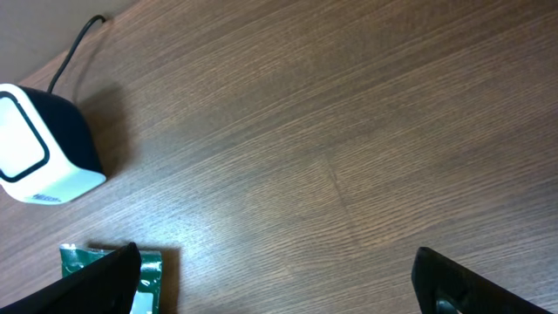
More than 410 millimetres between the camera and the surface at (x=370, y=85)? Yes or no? No
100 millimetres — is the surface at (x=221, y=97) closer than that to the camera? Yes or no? No
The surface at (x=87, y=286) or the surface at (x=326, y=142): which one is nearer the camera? The surface at (x=87, y=286)
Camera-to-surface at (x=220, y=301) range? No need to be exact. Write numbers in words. Two hundred ninety-eight millimetres
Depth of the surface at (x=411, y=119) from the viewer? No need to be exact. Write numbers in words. Two hundred sixty-eight millimetres
